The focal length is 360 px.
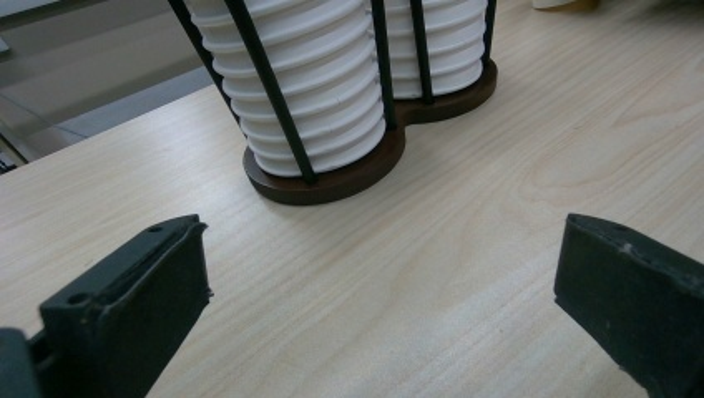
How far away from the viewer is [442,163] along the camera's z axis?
0.685 feet

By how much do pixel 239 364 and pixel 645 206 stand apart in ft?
0.611

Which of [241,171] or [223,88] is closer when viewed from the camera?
[223,88]

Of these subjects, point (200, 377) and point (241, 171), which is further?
point (241, 171)

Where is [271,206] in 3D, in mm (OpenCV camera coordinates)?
(-47, 4, 209)

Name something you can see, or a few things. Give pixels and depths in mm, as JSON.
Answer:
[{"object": "holder", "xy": [332, 178], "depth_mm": 198}]

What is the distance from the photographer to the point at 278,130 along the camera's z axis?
18.3cm

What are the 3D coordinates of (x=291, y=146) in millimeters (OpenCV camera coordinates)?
(-31, -27, 181)

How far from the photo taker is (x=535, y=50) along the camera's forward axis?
0.297m

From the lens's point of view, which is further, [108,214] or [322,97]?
[108,214]

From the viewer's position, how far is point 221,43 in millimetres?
160

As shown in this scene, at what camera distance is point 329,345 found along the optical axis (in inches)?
5.48

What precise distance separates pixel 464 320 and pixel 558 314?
3.4cm

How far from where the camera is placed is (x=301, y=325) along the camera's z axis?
148 mm

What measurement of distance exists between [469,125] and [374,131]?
6.9 cm

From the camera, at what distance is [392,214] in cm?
18.6

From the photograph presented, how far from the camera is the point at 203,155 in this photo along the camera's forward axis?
0.885 ft

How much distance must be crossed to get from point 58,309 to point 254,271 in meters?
0.124
